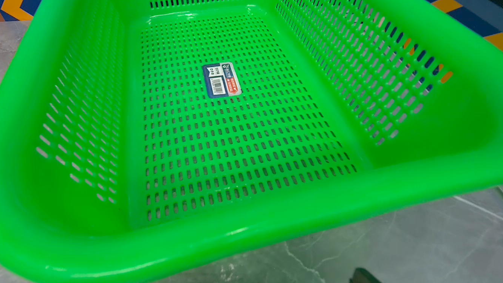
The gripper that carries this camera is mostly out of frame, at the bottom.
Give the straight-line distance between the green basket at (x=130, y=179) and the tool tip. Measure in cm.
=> 13.3 cm away.
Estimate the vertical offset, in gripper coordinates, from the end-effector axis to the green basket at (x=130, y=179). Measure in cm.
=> Move 3.1 cm down.
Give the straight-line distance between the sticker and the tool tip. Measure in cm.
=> 22.3 cm away.
